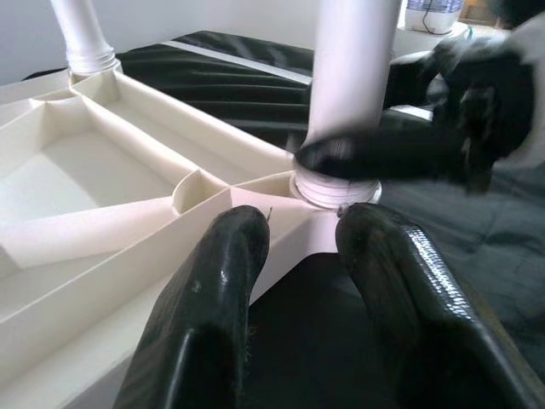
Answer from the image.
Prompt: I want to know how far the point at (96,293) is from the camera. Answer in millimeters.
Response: The depth is 164mm.

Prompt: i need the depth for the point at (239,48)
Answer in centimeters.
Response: 54.7cm, roughly.

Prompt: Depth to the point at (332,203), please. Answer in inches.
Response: It's 7.2in away.

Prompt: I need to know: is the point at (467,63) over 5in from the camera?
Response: yes

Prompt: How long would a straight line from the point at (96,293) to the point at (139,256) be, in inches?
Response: Around 1.0in, point to point.

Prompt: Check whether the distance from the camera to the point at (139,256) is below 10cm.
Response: no

